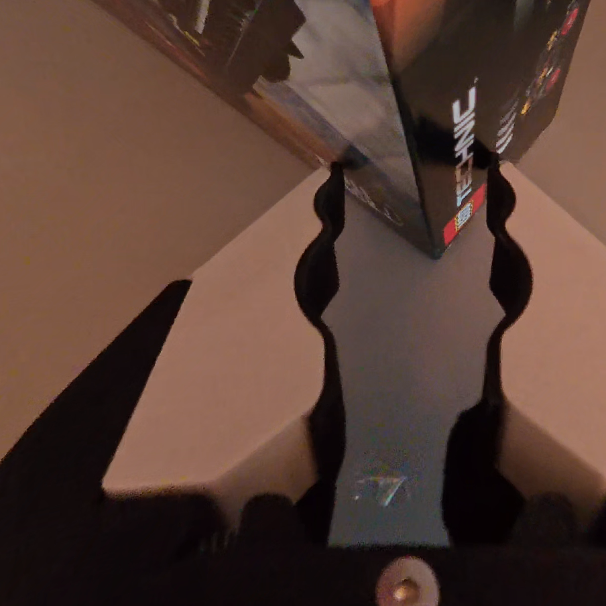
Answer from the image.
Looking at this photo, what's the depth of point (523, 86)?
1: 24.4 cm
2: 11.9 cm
2
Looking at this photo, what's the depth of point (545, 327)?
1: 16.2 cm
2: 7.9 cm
2
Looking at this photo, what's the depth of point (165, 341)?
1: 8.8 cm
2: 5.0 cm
1
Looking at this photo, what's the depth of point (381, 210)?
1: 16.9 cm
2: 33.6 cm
1
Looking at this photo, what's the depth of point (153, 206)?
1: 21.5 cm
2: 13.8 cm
1
